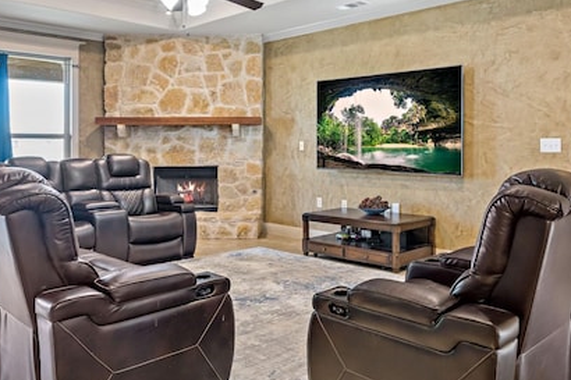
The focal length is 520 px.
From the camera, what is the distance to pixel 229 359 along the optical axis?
2557 mm

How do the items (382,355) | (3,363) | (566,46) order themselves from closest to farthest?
(382,355)
(3,363)
(566,46)

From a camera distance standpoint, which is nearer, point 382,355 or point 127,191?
point 382,355

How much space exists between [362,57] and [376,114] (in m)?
0.74

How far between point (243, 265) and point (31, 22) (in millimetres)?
4070

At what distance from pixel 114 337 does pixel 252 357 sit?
1.07 m

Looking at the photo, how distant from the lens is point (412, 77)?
5.40 m

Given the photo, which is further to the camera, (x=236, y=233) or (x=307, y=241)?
(x=236, y=233)

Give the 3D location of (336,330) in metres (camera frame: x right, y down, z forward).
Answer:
(0.21, 0.56, 2.13)

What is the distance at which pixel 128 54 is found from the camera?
7026 millimetres

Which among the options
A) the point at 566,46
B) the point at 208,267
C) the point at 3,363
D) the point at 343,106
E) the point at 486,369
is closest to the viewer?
the point at 486,369

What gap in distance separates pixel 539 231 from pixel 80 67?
259 inches

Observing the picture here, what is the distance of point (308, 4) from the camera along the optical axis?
5.46m

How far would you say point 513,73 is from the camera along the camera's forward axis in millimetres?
4702

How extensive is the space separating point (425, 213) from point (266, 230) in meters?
2.49

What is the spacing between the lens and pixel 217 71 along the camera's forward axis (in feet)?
23.0

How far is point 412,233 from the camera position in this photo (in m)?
5.54

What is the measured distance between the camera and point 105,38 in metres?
7.05

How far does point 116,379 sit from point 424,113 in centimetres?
412

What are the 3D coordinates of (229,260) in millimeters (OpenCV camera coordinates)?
(-571, 720, 5446)

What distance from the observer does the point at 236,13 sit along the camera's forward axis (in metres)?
5.83

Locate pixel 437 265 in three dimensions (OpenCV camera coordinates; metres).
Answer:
(0.84, 0.41, 2.84)

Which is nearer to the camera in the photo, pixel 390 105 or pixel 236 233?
pixel 390 105
